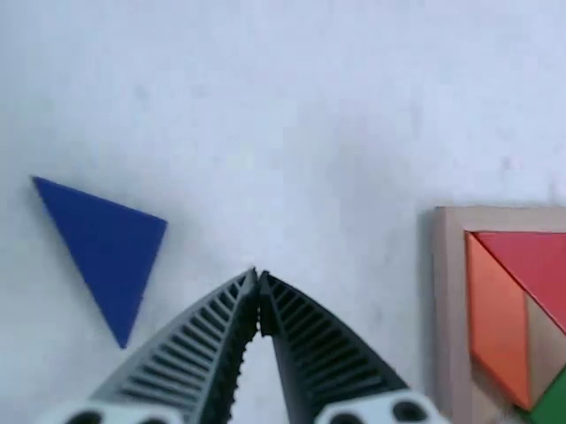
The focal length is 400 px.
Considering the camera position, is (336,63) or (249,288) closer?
(249,288)

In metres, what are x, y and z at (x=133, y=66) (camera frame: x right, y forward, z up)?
(-0.055, 0.148, 0.054)

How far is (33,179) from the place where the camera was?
140 mm

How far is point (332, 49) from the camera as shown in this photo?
161 millimetres

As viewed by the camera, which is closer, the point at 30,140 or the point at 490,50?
the point at 30,140

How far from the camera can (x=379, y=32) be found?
16.5 centimetres

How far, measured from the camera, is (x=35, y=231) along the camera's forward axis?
140 mm

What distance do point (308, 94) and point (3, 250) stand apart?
124 mm

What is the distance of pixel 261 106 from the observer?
0.509 feet

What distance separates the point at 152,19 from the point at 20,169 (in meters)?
0.072

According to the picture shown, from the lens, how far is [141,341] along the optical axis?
144mm

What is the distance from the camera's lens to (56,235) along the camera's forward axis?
0.463 ft

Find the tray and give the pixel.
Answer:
(446, 300)

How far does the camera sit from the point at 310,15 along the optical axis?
0.527 ft

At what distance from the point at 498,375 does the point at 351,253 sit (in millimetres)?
75

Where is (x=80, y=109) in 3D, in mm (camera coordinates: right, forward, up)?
(-73, 144, 37)

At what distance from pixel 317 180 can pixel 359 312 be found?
0.178 ft

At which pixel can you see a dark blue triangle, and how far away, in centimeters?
[102, 244], 13.6 centimeters
